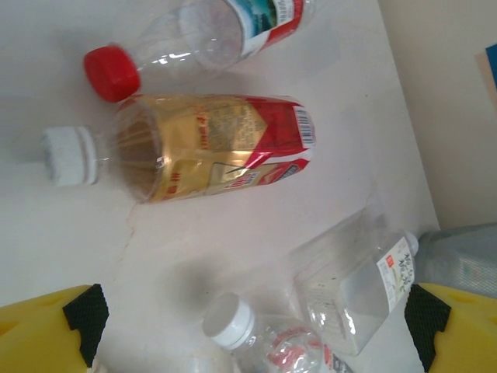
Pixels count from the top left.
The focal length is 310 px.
Question: Is the straight-line distance from the robot's fingertips to the white cap at (230,316) at most 51 mm?
a: Yes
b: No
Answer: b: No

Question: Pretend the robot grabs the white label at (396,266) and brings it to the white cap at (230,316). Does the gripper carry it left or right in the frame?
a: right
b: left
Answer: b: left

Question: From the camera's point of view, does the white label need to move closer or farther to get to the white cap at (230,316)?
a: farther
b: closer
Answer: b: closer

